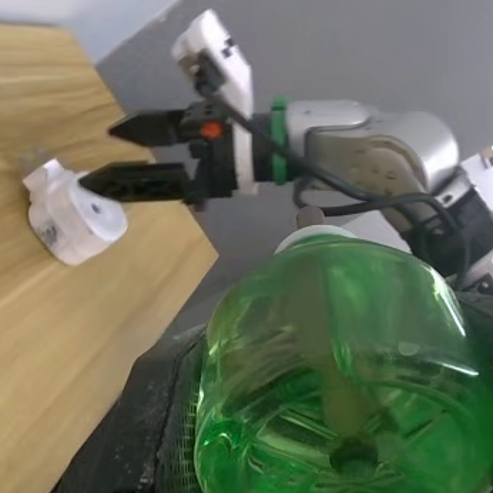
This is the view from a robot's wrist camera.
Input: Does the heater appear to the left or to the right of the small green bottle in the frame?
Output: Left.
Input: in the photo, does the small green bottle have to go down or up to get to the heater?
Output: Up.
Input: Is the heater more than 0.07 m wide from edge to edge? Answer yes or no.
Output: No.
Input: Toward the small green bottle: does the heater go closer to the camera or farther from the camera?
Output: Closer.
